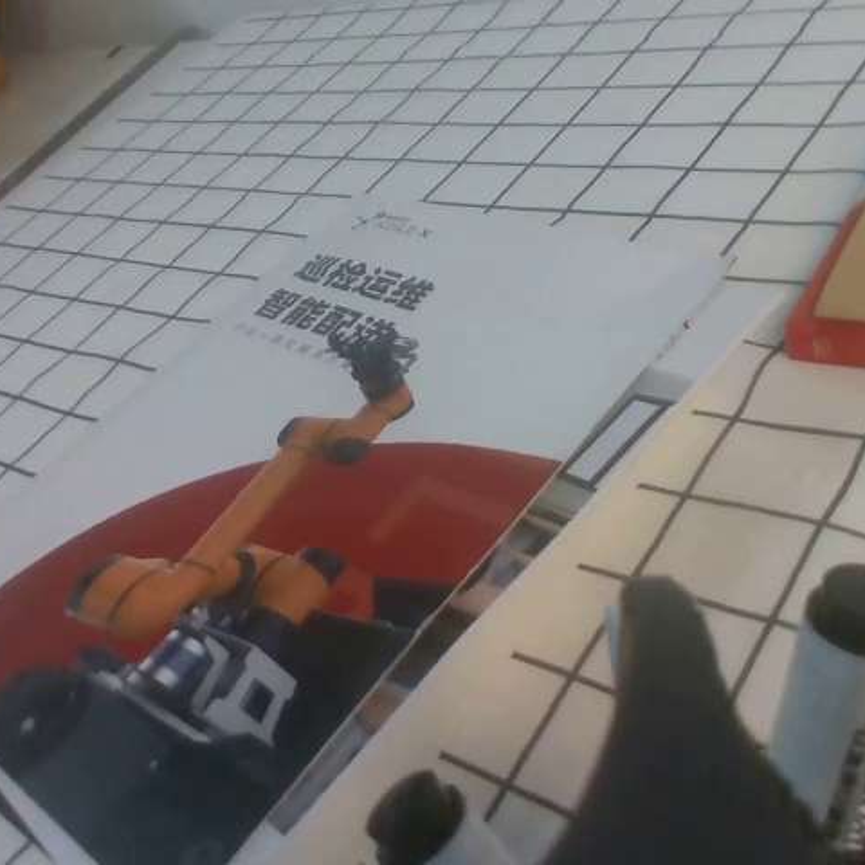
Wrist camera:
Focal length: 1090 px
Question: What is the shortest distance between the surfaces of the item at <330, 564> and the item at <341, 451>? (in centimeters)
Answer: 4 cm

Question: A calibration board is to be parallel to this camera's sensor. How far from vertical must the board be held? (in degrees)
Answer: 37 degrees

